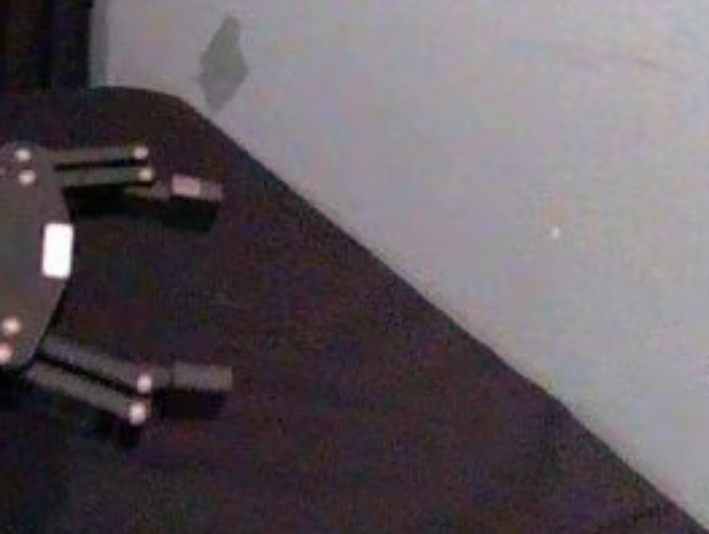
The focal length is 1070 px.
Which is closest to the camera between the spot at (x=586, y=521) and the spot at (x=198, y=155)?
The spot at (x=586, y=521)
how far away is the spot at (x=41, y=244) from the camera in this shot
Around 31.4 centimetres
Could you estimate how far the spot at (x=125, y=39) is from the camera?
Around 89.1 centimetres
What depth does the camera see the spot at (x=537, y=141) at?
Around 53.7 centimetres
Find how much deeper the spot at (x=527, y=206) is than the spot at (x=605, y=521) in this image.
Around 8.5 centimetres
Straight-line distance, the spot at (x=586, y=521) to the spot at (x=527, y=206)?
Around 16.3 centimetres
